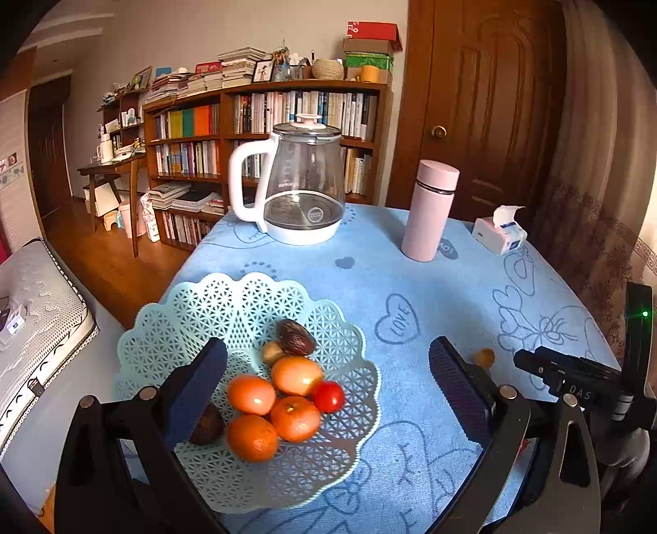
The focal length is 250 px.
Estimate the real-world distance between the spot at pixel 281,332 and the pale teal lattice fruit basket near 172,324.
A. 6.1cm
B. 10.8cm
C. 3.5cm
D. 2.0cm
B
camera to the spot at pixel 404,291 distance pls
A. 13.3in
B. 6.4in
A
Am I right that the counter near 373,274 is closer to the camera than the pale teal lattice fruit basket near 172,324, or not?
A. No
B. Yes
A
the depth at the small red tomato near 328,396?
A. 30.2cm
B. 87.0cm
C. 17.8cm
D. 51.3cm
C
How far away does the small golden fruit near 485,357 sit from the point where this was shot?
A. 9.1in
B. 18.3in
A
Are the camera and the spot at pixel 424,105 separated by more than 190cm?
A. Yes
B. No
B
